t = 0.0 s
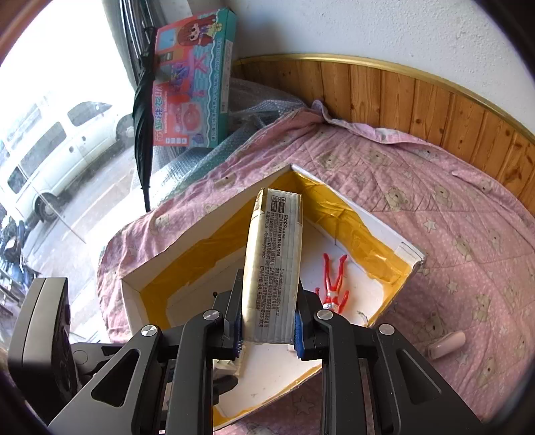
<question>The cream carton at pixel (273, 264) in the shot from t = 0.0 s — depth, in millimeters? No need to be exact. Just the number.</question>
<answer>89</answer>
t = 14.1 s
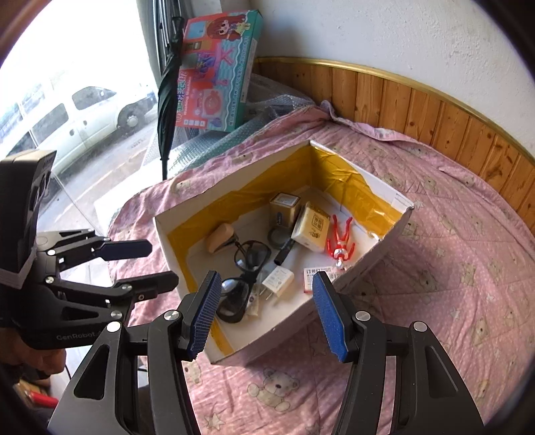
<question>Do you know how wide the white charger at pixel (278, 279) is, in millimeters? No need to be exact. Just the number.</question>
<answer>42</answer>
